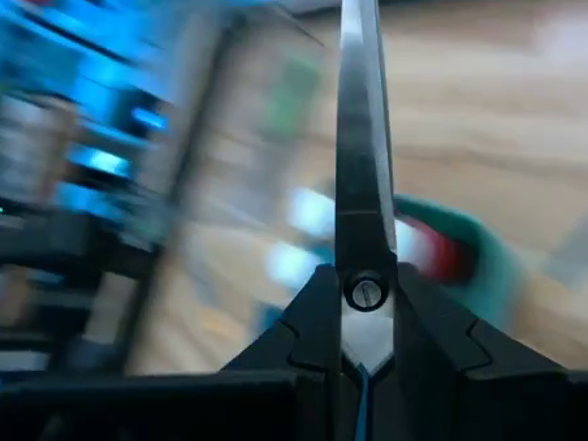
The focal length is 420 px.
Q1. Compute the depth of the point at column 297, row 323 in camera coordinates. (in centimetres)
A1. Close to 7.4 centimetres.

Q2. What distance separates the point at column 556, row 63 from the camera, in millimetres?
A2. Depth: 270 millimetres.

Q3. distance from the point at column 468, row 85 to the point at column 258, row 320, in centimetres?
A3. It's about 30.4 centimetres.

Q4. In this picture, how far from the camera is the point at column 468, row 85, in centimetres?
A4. Maybe 31.9 centimetres.

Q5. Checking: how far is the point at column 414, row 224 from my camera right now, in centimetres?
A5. Depth: 23.7 centimetres.

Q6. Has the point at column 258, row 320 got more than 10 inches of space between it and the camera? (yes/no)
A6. yes

